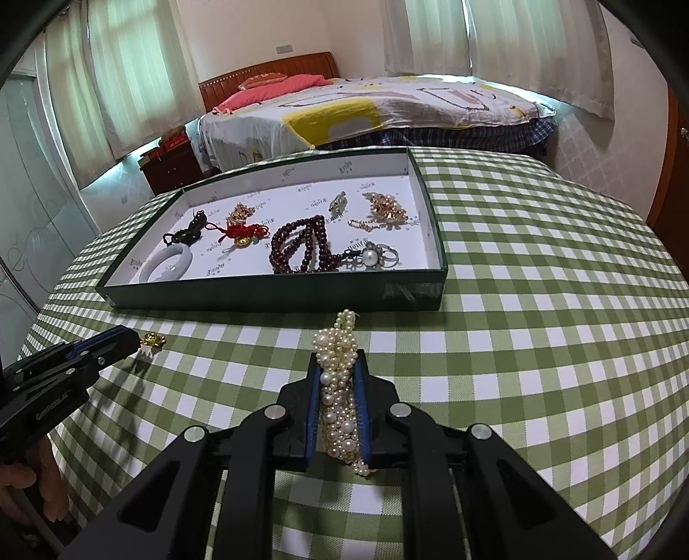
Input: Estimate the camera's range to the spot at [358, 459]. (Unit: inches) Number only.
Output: 4.0
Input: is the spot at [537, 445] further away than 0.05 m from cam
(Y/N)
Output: Y
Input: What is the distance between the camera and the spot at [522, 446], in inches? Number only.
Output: 3.5
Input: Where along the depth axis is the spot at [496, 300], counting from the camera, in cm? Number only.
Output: 15.2
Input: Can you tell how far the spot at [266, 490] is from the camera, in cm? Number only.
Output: 4.7
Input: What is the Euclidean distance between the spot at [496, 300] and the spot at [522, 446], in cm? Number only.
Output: 9.6
